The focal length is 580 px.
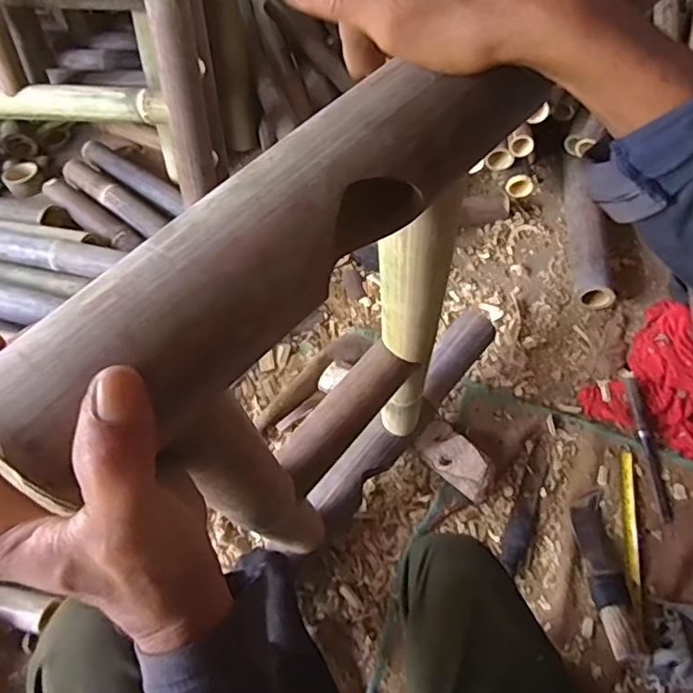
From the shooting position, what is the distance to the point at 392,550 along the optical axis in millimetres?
910

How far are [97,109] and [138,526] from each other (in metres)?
1.060

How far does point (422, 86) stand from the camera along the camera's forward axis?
27.7 cm

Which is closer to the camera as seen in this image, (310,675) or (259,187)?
(259,187)

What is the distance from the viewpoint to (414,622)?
623 mm

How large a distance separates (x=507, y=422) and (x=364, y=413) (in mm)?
478

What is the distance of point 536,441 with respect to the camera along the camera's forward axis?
0.981m

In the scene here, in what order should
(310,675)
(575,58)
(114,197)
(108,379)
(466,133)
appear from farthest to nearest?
1. (114,197)
2. (310,675)
3. (466,133)
4. (575,58)
5. (108,379)

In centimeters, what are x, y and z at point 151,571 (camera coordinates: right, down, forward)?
(-7.4, 8.6, 23.6)

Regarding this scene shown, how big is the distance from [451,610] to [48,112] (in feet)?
3.541

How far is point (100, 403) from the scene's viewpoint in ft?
0.689

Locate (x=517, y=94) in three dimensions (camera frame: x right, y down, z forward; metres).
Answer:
(0.095, -0.140, 0.310)

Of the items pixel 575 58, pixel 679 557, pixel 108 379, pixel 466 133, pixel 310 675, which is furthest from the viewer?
pixel 679 557

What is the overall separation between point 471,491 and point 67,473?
0.769 meters

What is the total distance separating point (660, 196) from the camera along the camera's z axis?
0.894 ft

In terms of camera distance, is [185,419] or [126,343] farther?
[185,419]

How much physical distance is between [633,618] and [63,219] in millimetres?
1275

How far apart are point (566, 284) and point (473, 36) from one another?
958mm

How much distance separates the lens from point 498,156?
1.153 m

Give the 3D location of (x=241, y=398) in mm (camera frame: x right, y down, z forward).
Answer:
(-185, 90, 1058)

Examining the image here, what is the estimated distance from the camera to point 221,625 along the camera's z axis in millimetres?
286

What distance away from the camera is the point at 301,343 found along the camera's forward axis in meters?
1.098

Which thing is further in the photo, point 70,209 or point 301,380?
point 70,209
